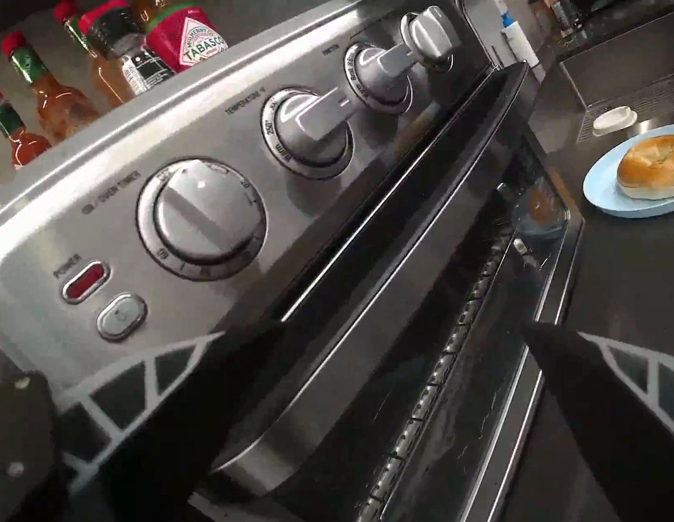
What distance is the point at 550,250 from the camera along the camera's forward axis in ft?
1.177

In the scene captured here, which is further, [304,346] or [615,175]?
[615,175]

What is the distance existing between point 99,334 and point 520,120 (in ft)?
0.840

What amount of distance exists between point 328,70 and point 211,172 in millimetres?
104

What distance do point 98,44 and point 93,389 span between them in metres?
0.329

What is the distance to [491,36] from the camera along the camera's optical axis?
110.8 cm

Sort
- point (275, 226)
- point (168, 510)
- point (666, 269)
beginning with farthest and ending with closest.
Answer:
point (666, 269) > point (275, 226) > point (168, 510)

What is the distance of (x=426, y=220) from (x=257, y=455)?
110mm

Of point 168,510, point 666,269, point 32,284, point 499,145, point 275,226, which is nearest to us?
point 168,510

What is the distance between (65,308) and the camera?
13.5cm

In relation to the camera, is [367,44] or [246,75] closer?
[246,75]

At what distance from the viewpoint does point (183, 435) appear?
0.084 meters

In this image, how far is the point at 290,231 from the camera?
0.185 metres

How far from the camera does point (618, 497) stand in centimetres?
6.9

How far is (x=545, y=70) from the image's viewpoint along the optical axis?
106.0 centimetres

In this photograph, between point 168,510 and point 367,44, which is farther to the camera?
point 367,44

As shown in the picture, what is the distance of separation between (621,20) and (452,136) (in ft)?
4.026

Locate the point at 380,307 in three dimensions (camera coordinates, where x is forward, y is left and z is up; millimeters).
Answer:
(152, -16, -18)

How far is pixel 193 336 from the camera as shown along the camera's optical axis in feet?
0.511

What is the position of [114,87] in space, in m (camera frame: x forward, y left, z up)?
(0.341, 0.198, 0.148)

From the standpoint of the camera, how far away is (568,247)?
35.6 cm

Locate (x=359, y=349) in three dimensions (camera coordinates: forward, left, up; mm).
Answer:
(146, -8, -32)

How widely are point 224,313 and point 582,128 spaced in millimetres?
1218
